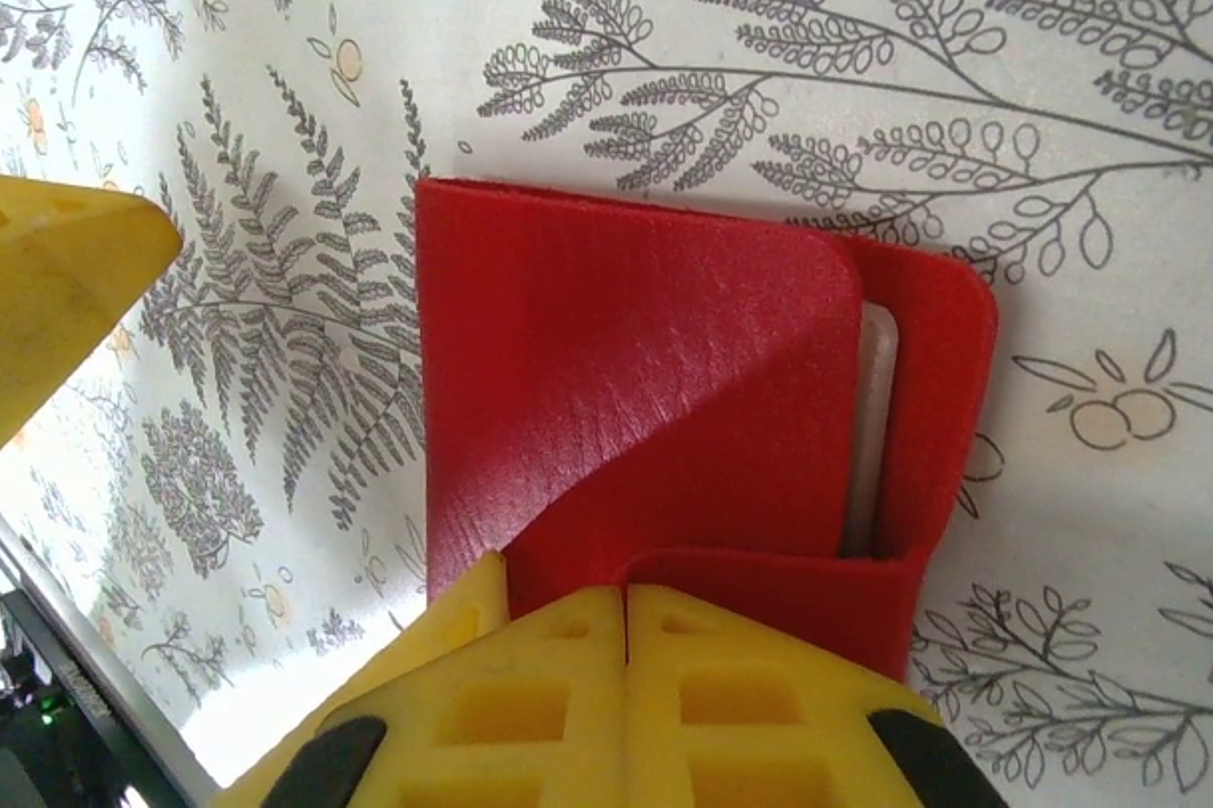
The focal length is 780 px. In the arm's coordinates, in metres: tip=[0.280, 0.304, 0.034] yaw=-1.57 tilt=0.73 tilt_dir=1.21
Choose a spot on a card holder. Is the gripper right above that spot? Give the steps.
Card holder: pixel (642, 365)
Where the gripper would land: (720, 558)
Error right in the image ≈ -0.006 m
Error up in the image ≈ 0.030 m
Image right, in the arm's axes = (cos(yaw), sin(yaw)) = (cos(-1.57), sin(-1.57)) = (0.001, -1.000)
Image up, in the arm's axes = (-sin(yaw), cos(yaw)) = (1.000, 0.001)
Move = error right × image right + error up × image up = -0.006 × (0.001, -1.000) + 0.030 × (1.000, 0.001) = (0.030, 0.006) m
New position = tip + move = (0.280, 0.304) + (0.030, 0.006) = (0.310, 0.310) m
Length of the move = √(0.030² + 0.006²) = 0.031 m
Lined up (within 0.02 m)? 0.031 ≥ 0.02, so no
